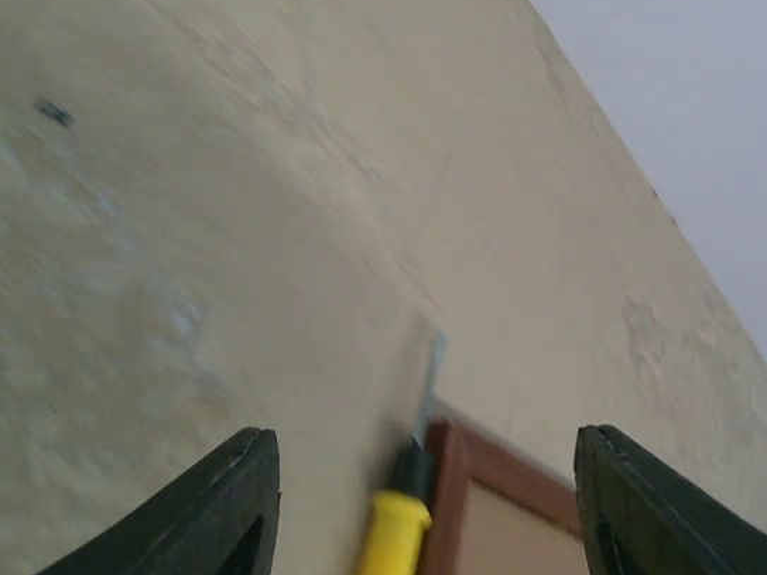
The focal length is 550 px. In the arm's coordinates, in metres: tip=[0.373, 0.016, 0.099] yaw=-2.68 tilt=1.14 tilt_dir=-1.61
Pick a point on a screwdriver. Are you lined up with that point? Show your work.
Screwdriver: pixel (400, 519)
Where the gripper would land if it went straight down: (200, 491)
Error right in the picture ≈ 0.061 m
Error up in the picture ≈ -0.006 m
Picture right, in the arm's axes = (cos(yaw), sin(yaw)) = (cos(-2.68), sin(-2.68)) = (-0.895, -0.445)
Picture up, in the arm's axes = (-sin(yaw), cos(yaw)) = (0.445, -0.895)
Move = error right × picture right + error up × picture up = 0.061 × (-0.895, -0.445) + (-0.006) × (0.445, -0.895) = (-0.057, -0.022) m
Target = tip + move = (0.373, 0.016) + (-0.057, -0.022) = (0.316, -0.006) m
Distance to move = √((-0.057)² + (-0.022)²) = 0.061 m
Lined up (within 0.02 m)? 0.061 ≥ 0.02, so no
